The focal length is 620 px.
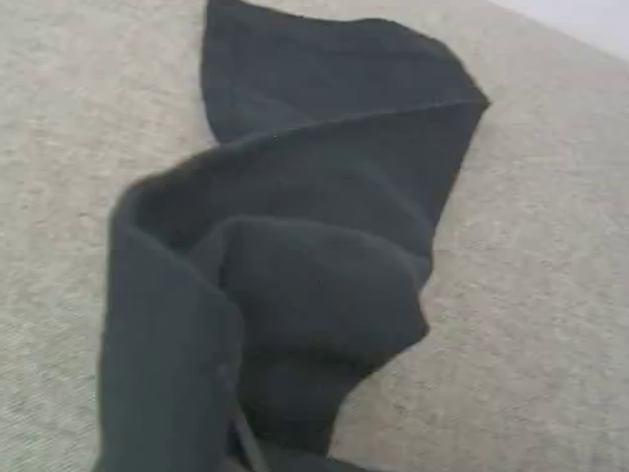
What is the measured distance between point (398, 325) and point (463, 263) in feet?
0.132

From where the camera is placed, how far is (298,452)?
142 mm

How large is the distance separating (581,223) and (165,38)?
0.158 metres

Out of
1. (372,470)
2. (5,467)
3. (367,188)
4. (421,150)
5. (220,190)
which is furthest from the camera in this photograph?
(421,150)

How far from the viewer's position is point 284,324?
151 mm

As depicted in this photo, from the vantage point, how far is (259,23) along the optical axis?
9.23 inches

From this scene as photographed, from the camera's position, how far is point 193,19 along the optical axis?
231 millimetres

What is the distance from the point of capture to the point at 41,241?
15.3 cm

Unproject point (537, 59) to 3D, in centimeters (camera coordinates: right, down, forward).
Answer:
(9.8, -7.9, 30.9)

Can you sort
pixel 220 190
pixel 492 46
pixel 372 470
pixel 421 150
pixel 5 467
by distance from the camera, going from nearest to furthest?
pixel 5 467 < pixel 372 470 < pixel 220 190 < pixel 421 150 < pixel 492 46

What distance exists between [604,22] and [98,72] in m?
0.416

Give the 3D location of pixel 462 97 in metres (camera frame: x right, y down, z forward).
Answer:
(0.053, -0.051, 0.249)

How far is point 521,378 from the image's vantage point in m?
0.181

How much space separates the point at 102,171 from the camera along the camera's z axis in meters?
0.172

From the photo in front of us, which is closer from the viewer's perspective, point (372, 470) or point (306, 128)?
point (372, 470)

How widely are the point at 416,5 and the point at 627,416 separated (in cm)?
19.6

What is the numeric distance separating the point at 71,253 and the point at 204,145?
5.7 centimetres

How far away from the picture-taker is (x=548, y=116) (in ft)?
0.901

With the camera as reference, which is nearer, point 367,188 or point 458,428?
point 458,428

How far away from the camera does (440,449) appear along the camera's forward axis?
15.9 cm

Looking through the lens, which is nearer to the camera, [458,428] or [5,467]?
[5,467]

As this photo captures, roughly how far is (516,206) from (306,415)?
4.60 inches

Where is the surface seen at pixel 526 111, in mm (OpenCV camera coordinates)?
(83, -49, 271)
